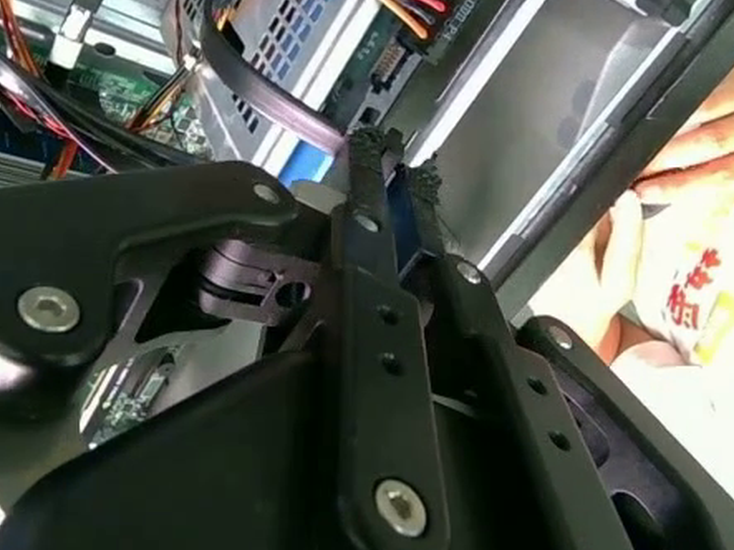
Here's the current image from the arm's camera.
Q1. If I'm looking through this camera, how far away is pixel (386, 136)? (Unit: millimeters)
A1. 164

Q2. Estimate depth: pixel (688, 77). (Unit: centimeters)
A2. 18.8

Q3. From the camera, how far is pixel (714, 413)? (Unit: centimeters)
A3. 64.4

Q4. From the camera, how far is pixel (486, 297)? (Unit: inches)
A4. 4.8

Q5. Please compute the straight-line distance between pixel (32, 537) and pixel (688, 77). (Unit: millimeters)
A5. 195

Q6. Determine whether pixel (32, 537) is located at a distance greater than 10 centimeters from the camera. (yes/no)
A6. no

